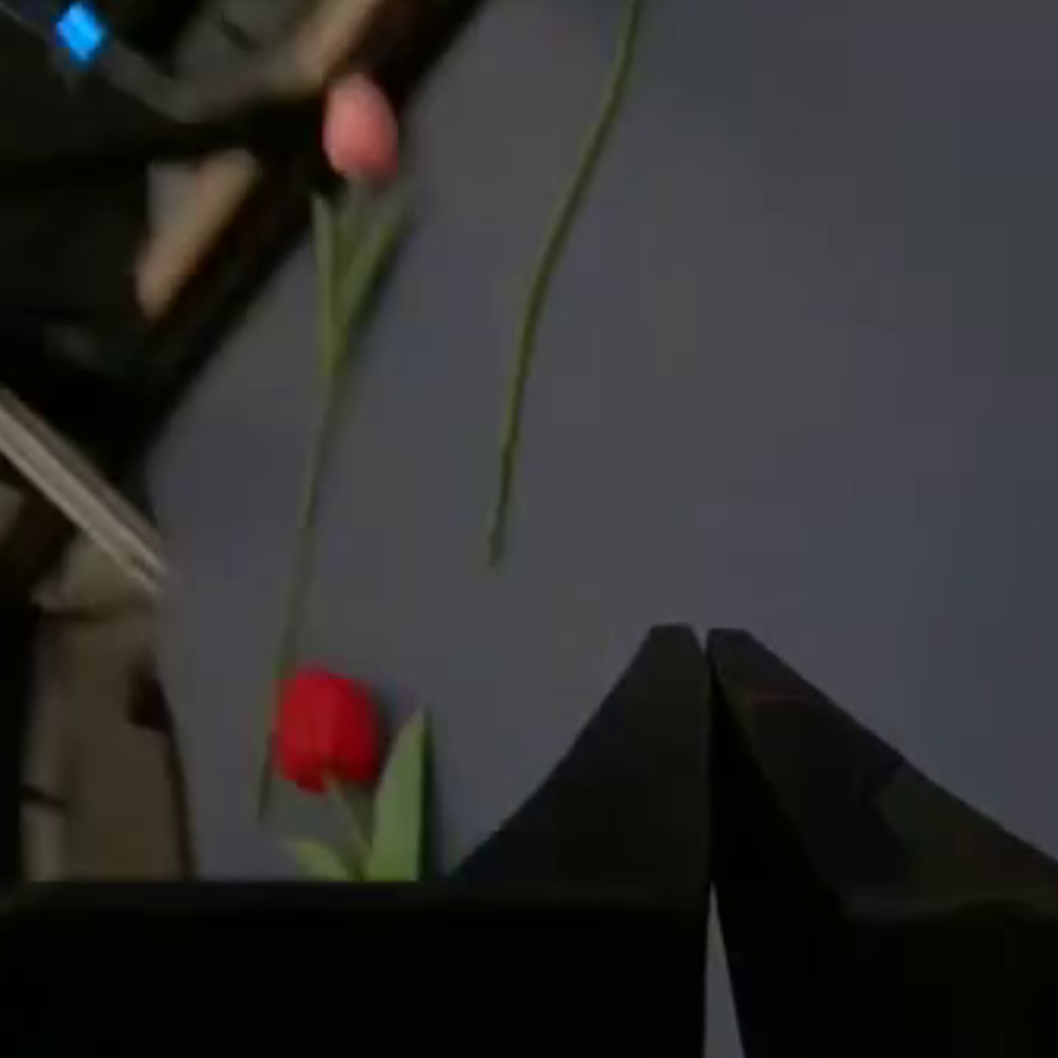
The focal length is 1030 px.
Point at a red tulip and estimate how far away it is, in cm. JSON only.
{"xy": [330, 731], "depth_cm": 34.0}
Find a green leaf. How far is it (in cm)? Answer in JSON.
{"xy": [399, 791], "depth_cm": 32.7}
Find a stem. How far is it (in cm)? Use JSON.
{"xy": [604, 115], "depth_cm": 39.7}
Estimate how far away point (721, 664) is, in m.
0.10
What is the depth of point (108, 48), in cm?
78.4
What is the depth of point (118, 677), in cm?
51.9
